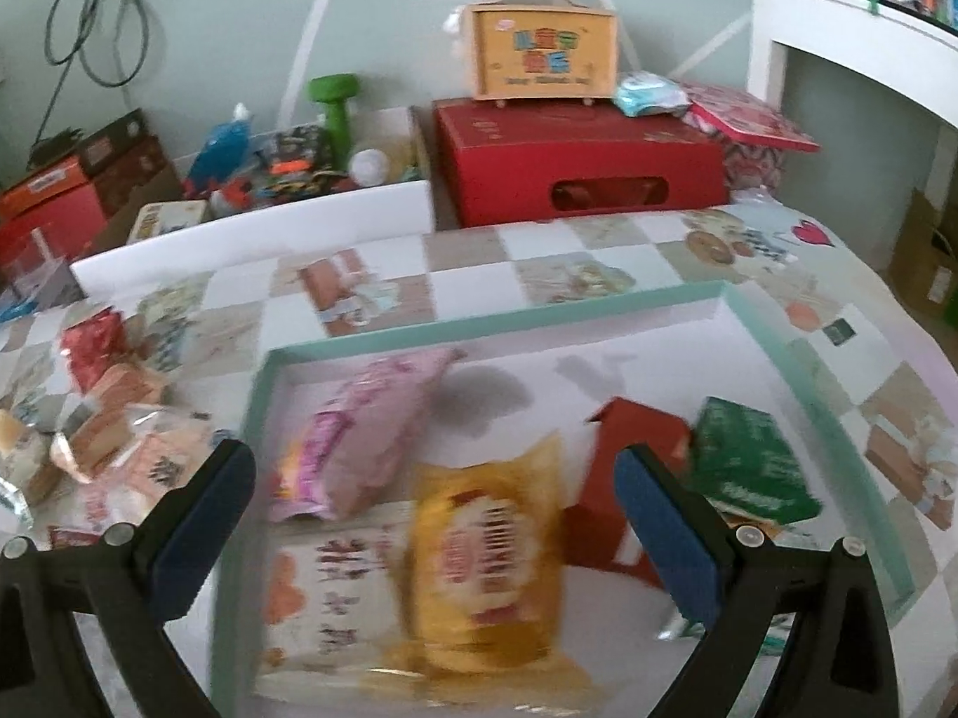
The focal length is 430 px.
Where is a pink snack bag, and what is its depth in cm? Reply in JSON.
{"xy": [347, 453], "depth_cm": 16.3}
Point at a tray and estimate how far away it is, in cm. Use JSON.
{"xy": [534, 374], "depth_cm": 23.4}
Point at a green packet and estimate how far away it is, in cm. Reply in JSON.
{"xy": [744, 465], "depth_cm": 12.2}
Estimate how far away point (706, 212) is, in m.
0.352
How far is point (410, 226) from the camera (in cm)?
38.1
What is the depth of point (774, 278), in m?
0.259
